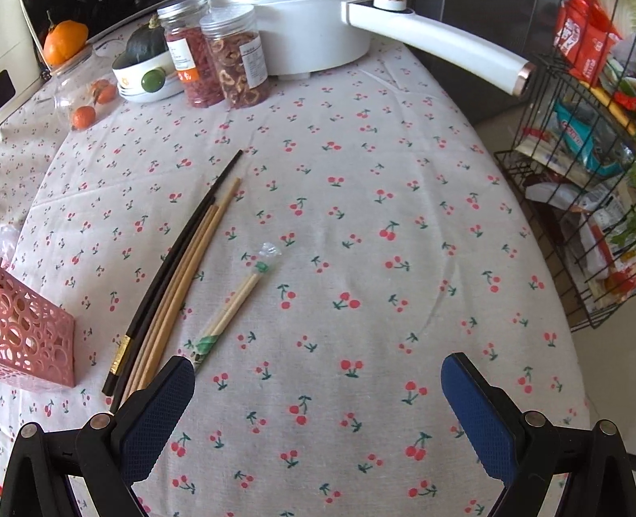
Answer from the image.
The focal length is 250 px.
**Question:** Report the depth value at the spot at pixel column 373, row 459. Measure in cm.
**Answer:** Roughly 14.5cm.

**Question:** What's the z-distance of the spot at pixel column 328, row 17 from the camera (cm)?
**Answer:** Looks like 25.6cm.

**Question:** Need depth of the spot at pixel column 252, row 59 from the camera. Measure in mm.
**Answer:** Roughly 264mm.

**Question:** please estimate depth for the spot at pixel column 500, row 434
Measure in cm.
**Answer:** The camera is 6.0cm from the spot at pixel column 500, row 434.

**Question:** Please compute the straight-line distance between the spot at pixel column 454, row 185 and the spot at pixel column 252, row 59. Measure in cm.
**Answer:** It comes to 24.6cm.

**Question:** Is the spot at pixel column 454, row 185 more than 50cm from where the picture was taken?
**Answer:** no

